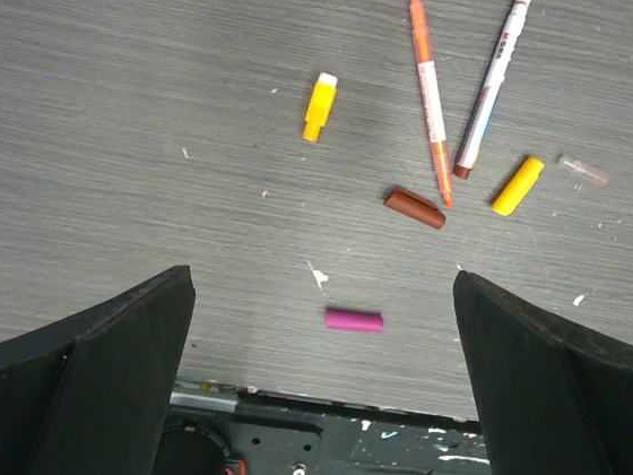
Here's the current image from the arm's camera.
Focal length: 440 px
The point at (373, 374) or the point at (433, 67), which one's closer?
point at (433, 67)
How much distance separates the camera from the point at (225, 117)? In mm, please. No need to be exact. Digits only.
276
So how far away from us is the point at (461, 96) in this picture? In mm, please. No need to be exact. Digits only.
272
